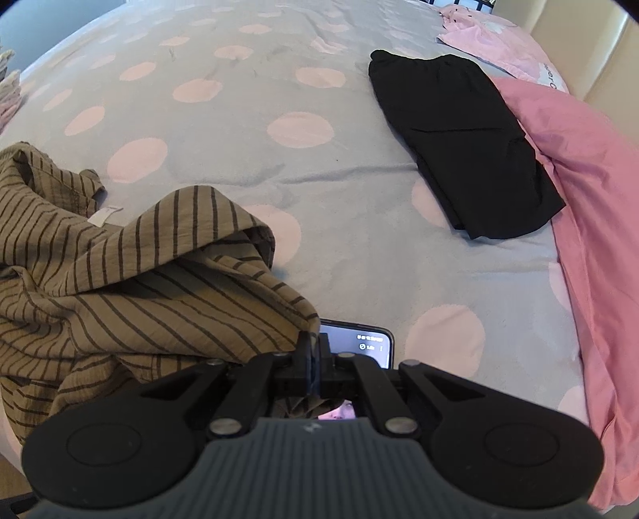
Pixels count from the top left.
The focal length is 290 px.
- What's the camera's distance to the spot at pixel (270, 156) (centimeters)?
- Approximately 27.5 centimeters.
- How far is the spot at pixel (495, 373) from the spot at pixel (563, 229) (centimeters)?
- Approximately 21.6 centimeters.
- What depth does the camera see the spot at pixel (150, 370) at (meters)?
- Approximately 0.121 meters.
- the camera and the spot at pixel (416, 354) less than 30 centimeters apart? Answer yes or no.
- Yes.
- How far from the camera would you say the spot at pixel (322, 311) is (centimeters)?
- Approximately 20.8 centimeters.
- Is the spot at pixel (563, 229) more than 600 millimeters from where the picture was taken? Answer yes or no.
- No.
